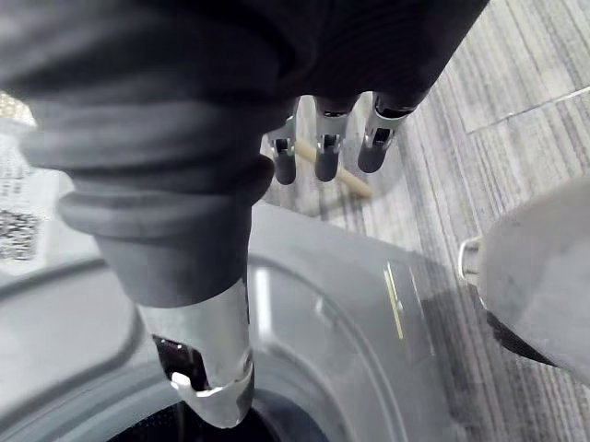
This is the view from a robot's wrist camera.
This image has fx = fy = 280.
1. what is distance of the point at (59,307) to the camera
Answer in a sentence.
The camera depth at the point at (59,307) is 12.7 cm.
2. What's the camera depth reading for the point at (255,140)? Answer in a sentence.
The point at (255,140) lies at roughly 5.0 cm from the camera.
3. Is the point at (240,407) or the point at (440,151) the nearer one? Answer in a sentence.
Of the two, the point at (240,407) and the point at (440,151), the one nearest the camera is the point at (240,407).
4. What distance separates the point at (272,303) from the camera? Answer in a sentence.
Relative to the camera, the point at (272,303) sits at a depth of 22.3 cm.
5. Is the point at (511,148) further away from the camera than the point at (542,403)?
Yes.
